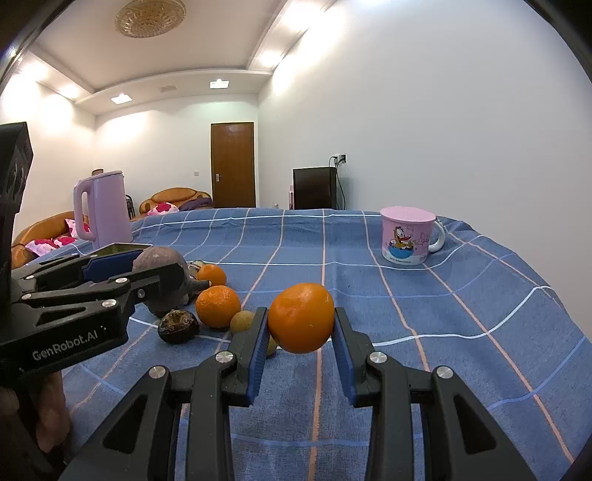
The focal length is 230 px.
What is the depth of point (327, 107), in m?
1.707
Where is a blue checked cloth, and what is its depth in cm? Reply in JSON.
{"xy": [476, 311], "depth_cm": 19.6}
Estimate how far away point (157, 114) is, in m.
3.172
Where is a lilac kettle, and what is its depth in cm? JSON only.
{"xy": [107, 209], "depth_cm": 44.0}
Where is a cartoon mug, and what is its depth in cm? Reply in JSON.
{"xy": [406, 226], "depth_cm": 33.1}
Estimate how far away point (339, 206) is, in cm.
179.2
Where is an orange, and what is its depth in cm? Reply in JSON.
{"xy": [300, 314], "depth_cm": 10.2}
